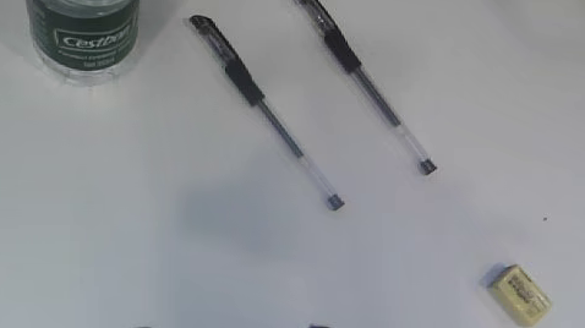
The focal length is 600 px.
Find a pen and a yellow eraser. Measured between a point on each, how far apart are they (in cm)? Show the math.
Pen: pixel (228, 58), depth ≈ 37.6 cm
Yellow eraser: pixel (514, 288), depth ≈ 36.9 cm
Gap in the image plane ≈ 22.5 cm
Depth gap = 37.6 - 36.9 = 0.7 cm
Straight-line distance = √(gap in the image plane² + depth gap²) = √(22.5² + 0.7²) = 22.5 cm
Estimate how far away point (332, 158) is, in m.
0.378
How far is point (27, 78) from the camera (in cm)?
35.4
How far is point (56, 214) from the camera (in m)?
0.338
